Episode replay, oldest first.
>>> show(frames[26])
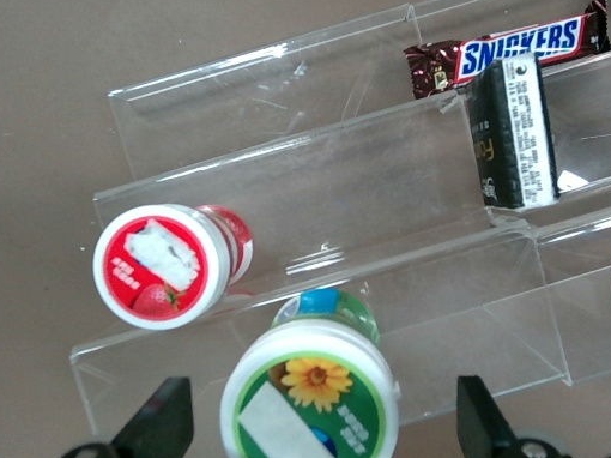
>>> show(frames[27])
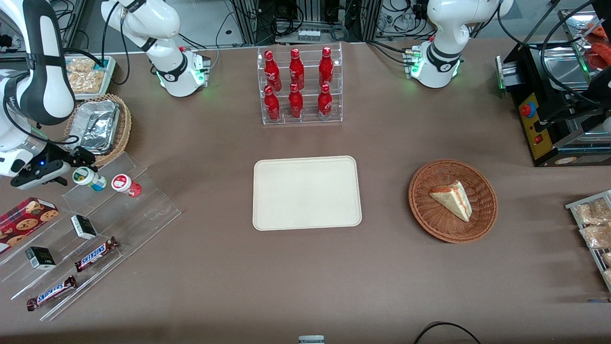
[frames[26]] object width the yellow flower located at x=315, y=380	2 centimeters
